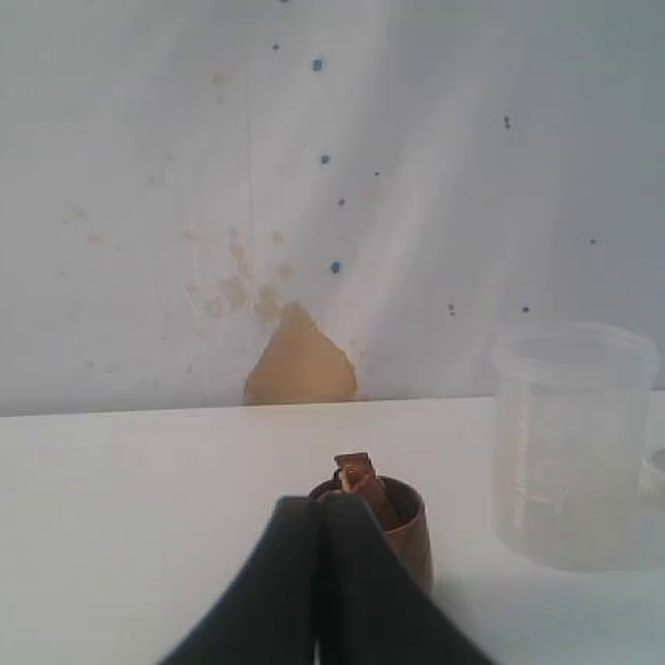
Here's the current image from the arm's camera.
How far to the left or right of where the gripper is pointing is the frosted cup at (574, 388) (cm)? Right by 15.6 centimetres.
Robot, how far forward along the approach axis is the frosted cup at (574, 388) from your fingertips (cm)? 30.8 centimetres.
